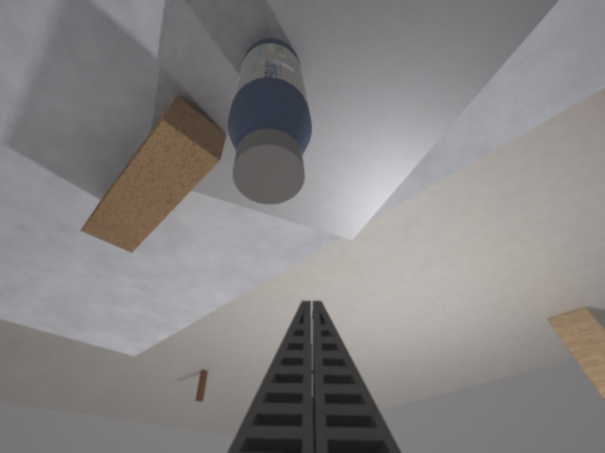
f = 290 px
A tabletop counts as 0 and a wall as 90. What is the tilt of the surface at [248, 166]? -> 0 degrees
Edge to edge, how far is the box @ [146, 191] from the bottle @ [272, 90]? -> 1.7 inches
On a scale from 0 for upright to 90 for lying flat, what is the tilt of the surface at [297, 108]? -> 18 degrees
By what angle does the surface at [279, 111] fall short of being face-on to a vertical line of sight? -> 72 degrees
